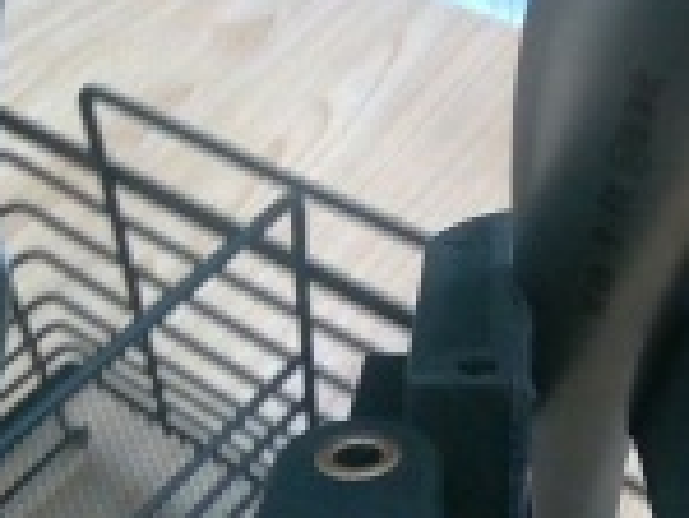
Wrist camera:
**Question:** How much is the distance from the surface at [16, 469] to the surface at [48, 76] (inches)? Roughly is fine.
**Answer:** 8 in

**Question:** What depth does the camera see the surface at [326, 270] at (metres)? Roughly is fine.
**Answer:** 0.20 m

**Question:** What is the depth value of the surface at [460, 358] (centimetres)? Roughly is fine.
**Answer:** 8 cm

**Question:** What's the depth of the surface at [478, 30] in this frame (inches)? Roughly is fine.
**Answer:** 20 in

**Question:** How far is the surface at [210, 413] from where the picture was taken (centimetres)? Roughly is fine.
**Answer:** 34 cm

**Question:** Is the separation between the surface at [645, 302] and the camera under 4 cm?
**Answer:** No

